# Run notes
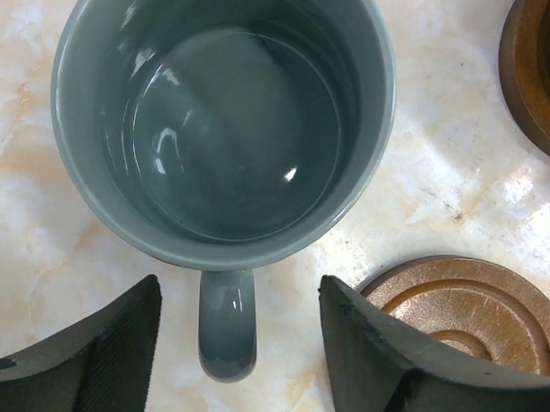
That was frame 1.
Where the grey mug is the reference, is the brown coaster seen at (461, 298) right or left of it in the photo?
Right
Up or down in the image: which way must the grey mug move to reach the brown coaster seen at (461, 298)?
Down
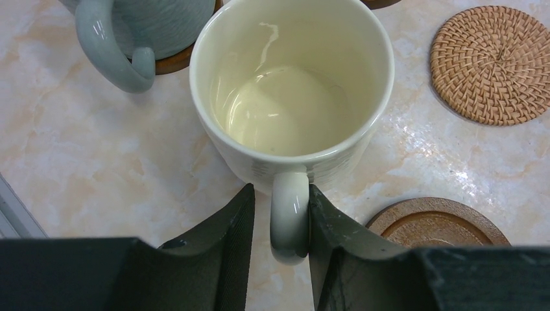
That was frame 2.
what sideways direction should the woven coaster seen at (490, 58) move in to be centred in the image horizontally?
Left
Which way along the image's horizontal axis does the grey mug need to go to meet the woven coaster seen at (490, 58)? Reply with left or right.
Right
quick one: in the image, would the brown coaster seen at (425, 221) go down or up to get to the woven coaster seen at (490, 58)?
Up
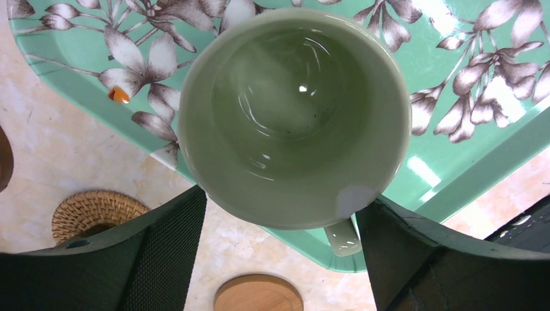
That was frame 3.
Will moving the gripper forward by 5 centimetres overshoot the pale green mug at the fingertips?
Yes
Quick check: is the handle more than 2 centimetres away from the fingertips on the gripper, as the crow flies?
Yes
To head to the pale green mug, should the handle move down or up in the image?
Up
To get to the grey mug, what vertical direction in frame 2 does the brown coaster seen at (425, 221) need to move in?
Up
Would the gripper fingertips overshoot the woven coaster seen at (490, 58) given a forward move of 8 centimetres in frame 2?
No
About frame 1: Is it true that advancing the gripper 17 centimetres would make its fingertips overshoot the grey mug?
Yes
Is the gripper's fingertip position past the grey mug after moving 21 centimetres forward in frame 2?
Yes
